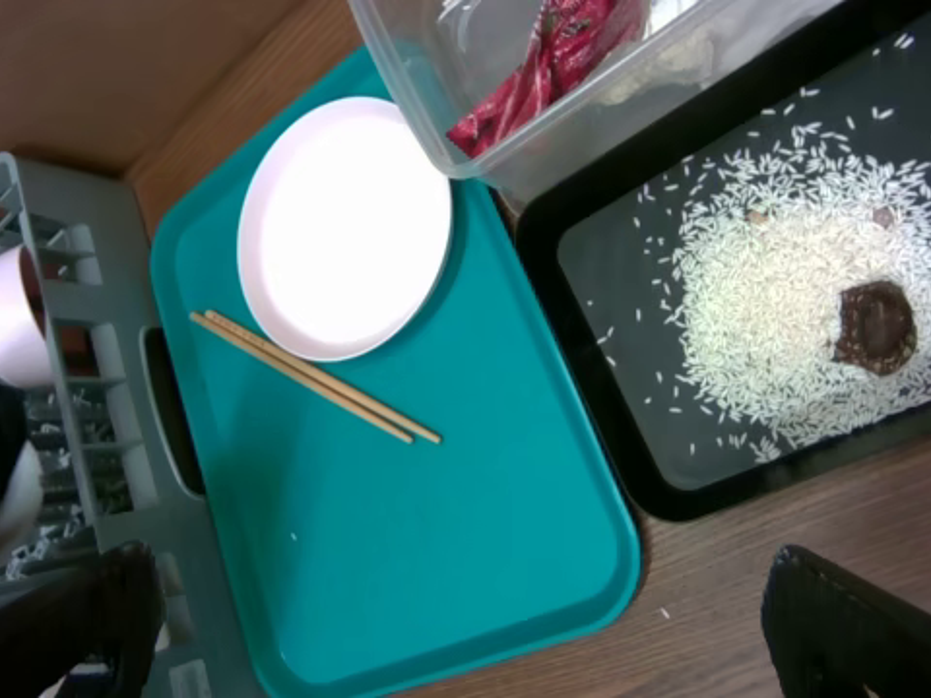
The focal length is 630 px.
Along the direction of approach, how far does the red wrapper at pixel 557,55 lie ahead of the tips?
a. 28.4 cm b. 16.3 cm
a
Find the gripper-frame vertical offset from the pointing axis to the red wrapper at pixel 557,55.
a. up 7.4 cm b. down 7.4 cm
a
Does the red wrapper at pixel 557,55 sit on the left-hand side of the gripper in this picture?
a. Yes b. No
b
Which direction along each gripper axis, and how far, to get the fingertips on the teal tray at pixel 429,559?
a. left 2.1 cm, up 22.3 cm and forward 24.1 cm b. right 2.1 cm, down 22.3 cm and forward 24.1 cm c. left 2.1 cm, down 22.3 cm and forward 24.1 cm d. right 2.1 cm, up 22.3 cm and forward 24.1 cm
c
